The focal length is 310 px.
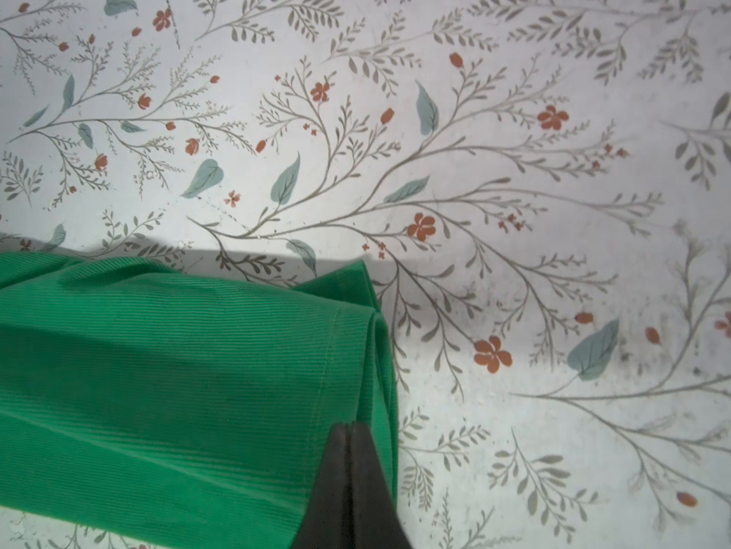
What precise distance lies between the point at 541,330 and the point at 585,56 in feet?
0.47

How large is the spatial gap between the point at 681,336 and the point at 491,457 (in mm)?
109

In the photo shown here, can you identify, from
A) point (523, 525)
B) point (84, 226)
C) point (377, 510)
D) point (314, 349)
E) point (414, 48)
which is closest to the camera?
point (377, 510)

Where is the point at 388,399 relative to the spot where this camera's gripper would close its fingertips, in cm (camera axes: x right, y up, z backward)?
(1.8, -1.5, -7.5)

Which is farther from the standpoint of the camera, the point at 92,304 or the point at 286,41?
the point at 286,41

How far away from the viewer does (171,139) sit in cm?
21.1

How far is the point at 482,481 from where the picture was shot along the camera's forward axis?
167 mm

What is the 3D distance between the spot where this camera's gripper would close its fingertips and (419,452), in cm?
9.6

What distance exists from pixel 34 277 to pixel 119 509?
149 mm

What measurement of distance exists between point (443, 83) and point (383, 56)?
4.2cm

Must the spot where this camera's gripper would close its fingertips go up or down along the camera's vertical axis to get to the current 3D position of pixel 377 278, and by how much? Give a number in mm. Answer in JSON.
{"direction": "up", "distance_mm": 46}

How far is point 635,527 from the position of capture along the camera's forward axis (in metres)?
0.16

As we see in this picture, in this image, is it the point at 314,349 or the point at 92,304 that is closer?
the point at 314,349

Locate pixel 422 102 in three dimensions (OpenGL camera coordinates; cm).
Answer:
(3.4, 9.8, -18.6)

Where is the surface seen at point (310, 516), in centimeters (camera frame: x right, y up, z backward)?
(-1.1, -4.5, -6.2)

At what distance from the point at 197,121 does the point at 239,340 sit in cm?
15.4

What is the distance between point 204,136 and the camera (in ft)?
0.68

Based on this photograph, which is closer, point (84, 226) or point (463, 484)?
point (463, 484)

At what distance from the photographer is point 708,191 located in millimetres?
161

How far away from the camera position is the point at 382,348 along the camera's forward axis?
0.17 metres

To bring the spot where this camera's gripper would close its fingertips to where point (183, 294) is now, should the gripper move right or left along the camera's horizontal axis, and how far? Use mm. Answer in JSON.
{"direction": "left", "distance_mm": 98}

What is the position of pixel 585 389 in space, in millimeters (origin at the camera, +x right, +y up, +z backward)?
(112, -55, -163)

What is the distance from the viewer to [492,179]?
0.18m

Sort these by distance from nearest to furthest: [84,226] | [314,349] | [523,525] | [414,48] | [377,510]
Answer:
[377,510] → [314,349] → [523,525] → [414,48] → [84,226]

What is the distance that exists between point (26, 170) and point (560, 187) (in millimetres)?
382

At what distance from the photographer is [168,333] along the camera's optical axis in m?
0.16

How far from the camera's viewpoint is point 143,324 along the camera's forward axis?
0.539ft
